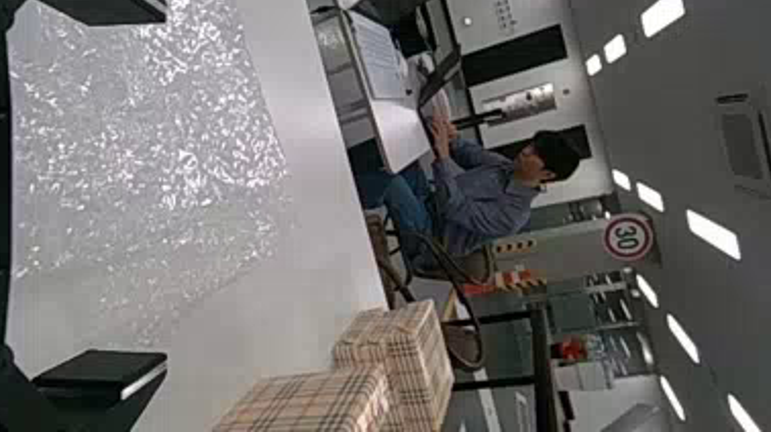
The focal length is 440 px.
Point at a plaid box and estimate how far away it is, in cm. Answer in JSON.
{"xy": [337, 400], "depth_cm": 28.6}
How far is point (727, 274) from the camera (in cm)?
457.6
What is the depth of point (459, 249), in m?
1.98
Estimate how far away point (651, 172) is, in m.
6.36
